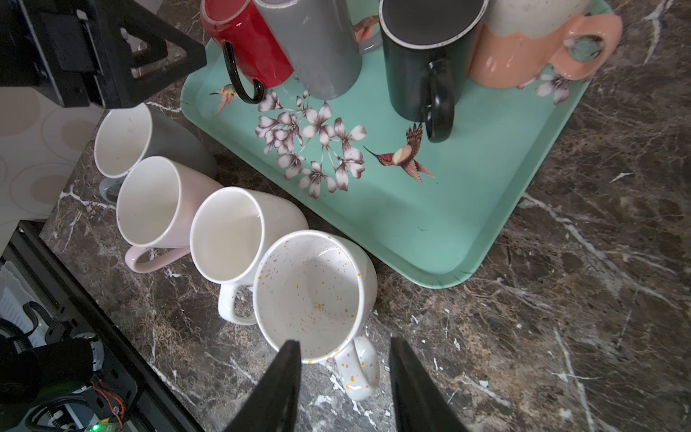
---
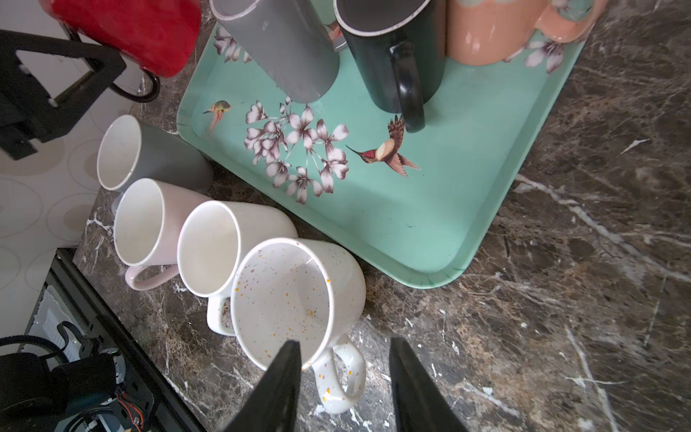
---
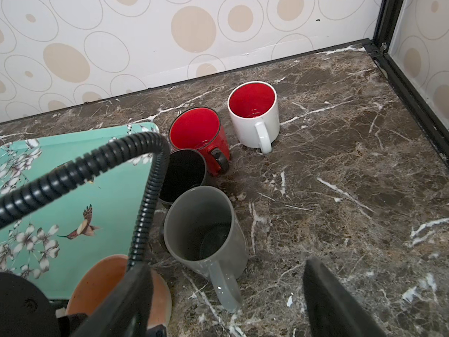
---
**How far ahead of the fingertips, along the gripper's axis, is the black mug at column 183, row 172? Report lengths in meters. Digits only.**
0.255

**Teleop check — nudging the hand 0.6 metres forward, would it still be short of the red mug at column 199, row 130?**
No.

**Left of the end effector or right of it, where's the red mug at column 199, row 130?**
left

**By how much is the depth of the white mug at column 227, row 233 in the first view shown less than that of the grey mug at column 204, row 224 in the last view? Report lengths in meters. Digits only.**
0.079

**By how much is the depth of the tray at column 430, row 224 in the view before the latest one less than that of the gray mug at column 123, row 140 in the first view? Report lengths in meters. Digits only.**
0.045

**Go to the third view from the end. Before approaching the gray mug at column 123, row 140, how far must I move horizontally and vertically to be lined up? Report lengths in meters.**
0.249 left, then 0.034 up

